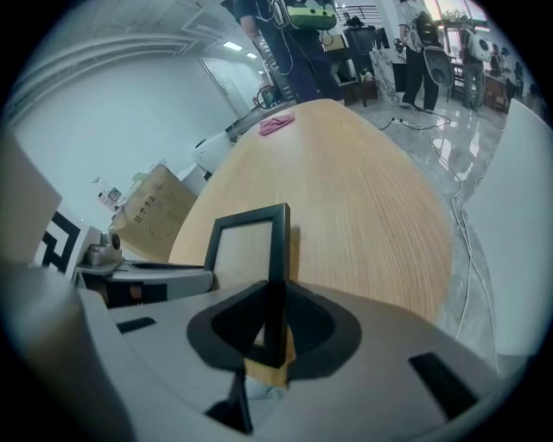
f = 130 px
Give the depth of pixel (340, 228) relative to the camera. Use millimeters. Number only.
127
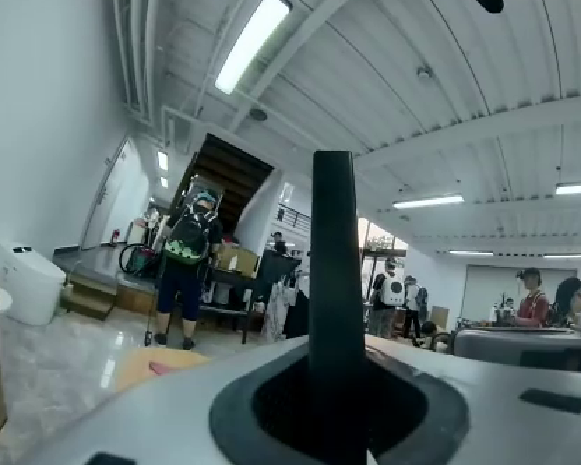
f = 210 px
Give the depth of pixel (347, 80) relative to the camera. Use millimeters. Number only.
1684
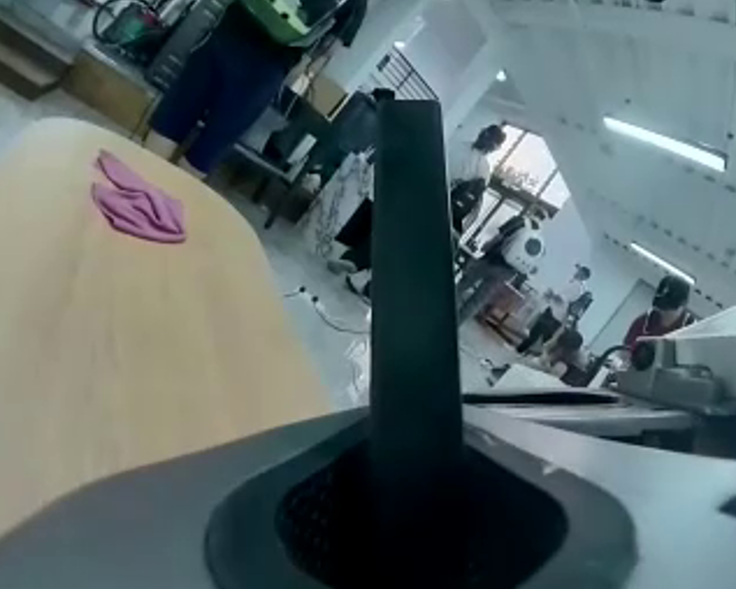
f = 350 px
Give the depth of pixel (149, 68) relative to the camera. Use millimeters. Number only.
1927
